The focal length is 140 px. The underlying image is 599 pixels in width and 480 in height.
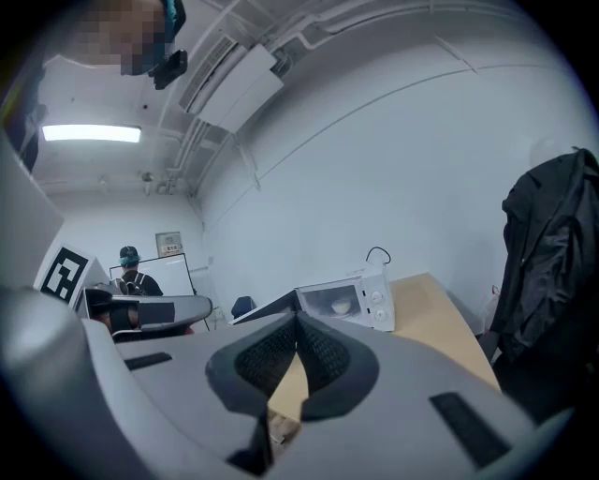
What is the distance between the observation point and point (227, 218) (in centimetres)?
183.2

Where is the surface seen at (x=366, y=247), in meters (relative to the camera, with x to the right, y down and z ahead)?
(0.480, 0.061, 0.957)

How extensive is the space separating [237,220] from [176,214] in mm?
1424

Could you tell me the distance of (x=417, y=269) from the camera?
775 mm

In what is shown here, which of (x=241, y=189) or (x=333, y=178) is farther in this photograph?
(x=241, y=189)

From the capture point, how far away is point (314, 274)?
3.930ft

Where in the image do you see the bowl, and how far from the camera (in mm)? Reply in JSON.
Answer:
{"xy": [342, 307], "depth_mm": 601}

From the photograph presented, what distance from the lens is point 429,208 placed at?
2.329 ft

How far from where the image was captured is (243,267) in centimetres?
170.9

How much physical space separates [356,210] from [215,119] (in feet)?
5.517

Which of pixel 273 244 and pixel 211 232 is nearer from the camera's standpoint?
pixel 273 244

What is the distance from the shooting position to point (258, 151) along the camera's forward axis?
1.450 meters

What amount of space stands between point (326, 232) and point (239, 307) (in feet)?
4.859

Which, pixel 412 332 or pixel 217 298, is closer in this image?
pixel 412 332

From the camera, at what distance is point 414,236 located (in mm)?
779

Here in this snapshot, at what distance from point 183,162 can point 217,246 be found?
4.598 feet

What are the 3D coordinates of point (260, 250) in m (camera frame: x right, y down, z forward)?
(-0.425, 0.125, 1.517)

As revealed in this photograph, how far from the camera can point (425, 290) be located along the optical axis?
1.845ft
